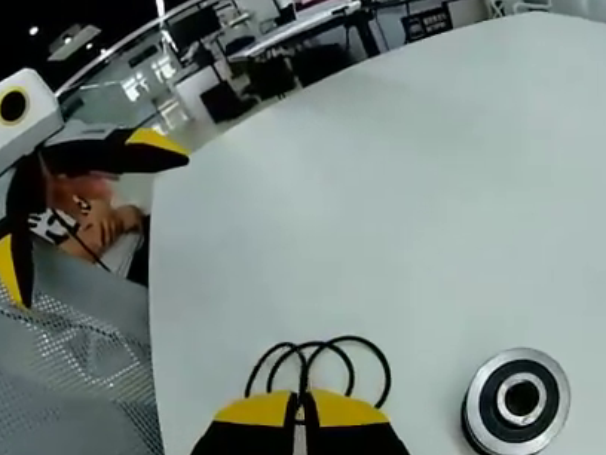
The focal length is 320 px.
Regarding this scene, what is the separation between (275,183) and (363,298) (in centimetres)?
15.9

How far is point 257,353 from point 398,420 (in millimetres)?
83

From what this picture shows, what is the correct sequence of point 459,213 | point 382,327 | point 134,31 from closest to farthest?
point 382,327 < point 459,213 < point 134,31

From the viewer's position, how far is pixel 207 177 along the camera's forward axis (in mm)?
373

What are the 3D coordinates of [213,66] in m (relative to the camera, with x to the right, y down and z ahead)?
(-0.934, -1.686, 2.882)

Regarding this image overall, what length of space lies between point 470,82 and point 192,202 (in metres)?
0.357

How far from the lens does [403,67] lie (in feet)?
1.394

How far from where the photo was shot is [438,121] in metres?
0.267

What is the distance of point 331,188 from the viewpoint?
0.816 ft

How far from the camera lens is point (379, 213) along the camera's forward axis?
20.6 cm

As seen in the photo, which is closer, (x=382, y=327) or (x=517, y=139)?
(x=382, y=327)

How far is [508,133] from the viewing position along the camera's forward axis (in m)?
0.216

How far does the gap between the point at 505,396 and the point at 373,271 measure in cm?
10.2

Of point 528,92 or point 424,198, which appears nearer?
point 424,198

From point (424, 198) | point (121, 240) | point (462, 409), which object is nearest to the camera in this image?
point (462, 409)

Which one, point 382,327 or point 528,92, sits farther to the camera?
point 528,92

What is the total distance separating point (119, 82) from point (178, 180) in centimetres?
460.4

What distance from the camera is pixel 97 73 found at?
11.461ft

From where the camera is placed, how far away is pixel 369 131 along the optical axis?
298mm

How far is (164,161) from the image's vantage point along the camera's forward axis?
18.2cm

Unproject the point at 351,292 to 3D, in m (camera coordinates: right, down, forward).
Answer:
(0.026, 0.035, 0.168)

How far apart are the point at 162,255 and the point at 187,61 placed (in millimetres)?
3474

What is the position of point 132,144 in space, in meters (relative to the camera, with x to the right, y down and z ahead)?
(-0.107, -0.052, 0.173)
